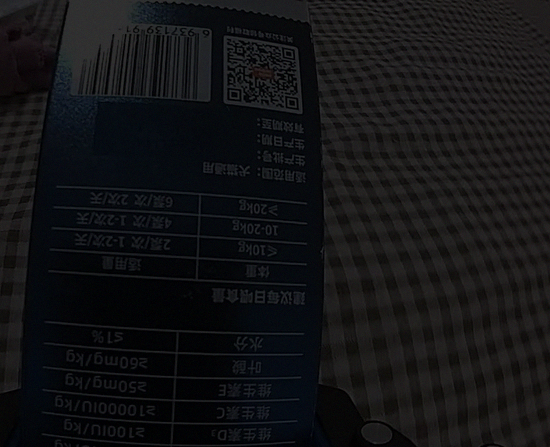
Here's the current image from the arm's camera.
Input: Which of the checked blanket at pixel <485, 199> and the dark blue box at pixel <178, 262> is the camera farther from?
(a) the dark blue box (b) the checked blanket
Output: (b)
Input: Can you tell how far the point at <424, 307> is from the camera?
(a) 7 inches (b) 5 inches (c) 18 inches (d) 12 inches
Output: (a)
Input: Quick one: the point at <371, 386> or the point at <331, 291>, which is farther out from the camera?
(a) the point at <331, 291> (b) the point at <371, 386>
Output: (a)
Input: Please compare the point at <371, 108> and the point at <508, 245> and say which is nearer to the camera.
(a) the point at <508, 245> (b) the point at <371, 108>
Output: (a)
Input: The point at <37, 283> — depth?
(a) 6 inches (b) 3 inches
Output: (b)
